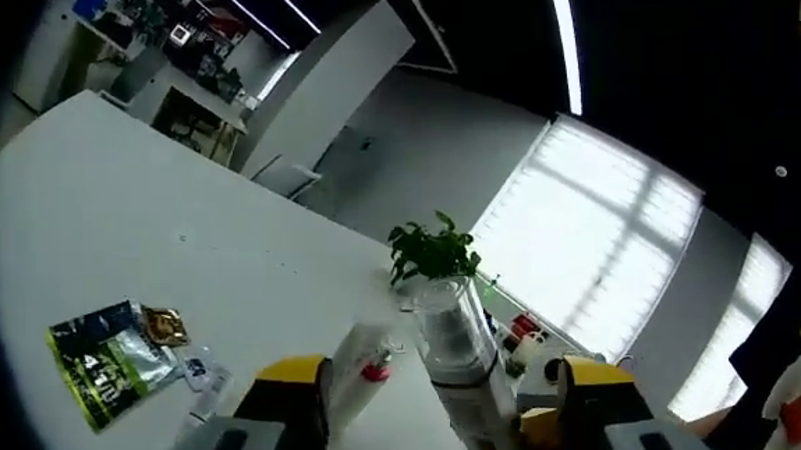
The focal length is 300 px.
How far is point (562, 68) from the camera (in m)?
2.40
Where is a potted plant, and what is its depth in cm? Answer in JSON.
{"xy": [432, 251], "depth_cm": 104.1}
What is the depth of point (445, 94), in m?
3.38
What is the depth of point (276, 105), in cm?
234.8
